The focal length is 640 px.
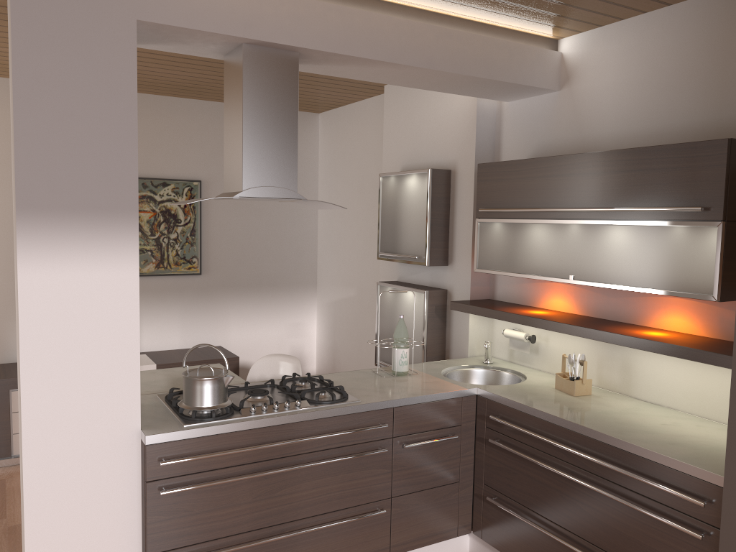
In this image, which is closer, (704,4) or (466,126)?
(704,4)

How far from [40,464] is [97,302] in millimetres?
605

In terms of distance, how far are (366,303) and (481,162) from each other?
1821 mm

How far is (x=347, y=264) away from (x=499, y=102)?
85.1 inches

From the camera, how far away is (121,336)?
7.80ft

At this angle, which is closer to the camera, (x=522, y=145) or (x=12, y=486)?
(x=522, y=145)

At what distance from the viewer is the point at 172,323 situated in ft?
17.7

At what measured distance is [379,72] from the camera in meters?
3.05

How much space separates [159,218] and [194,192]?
0.36 metres

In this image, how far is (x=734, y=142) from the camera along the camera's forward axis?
232 centimetres

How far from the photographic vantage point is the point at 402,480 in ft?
9.81

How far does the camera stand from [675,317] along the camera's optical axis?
2843 millimetres

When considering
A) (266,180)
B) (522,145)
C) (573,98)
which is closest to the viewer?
(266,180)

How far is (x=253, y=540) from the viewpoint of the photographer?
8.63 feet

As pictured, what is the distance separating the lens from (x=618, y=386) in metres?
3.12

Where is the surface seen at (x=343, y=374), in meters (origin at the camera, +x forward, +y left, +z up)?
(3.38, 0.13, -0.52)

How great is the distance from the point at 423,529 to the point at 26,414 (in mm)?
1843

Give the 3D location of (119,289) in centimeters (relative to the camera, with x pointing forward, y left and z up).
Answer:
(236, 92, -5)

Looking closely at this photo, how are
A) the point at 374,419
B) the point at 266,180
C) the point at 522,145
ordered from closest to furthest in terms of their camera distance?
1. the point at 266,180
2. the point at 374,419
3. the point at 522,145

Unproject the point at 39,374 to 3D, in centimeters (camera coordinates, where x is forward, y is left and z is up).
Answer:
(225, 116, -35)

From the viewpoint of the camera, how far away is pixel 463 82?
10.6 ft

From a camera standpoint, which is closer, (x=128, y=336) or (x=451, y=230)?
(x=128, y=336)

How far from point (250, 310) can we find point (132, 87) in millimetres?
3548
